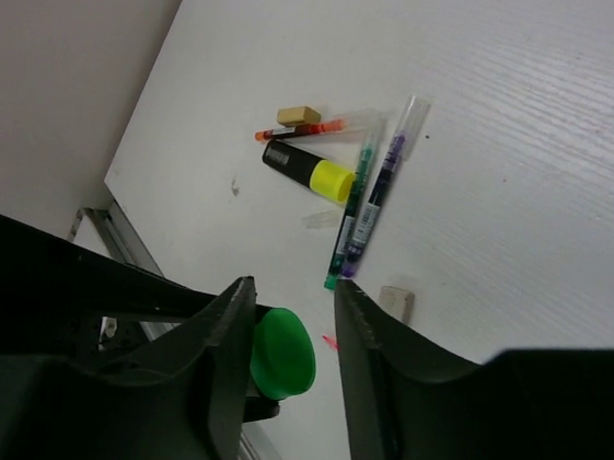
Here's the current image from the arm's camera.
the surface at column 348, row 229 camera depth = 0.330 m.
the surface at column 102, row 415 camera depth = 0.045 m.
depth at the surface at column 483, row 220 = 0.272 m.
